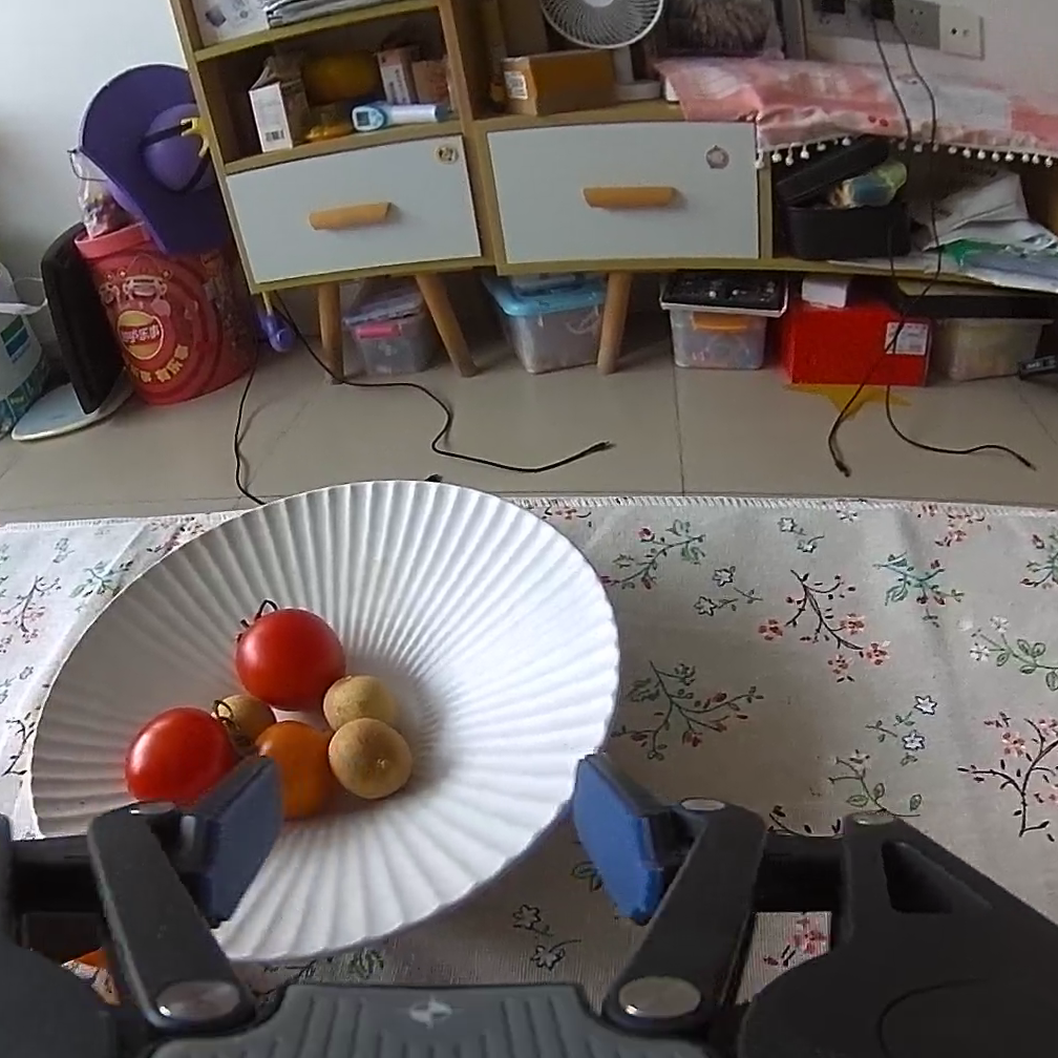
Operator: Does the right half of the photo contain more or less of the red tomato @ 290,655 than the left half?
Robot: Less
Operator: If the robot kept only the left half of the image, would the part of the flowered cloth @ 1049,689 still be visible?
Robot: No
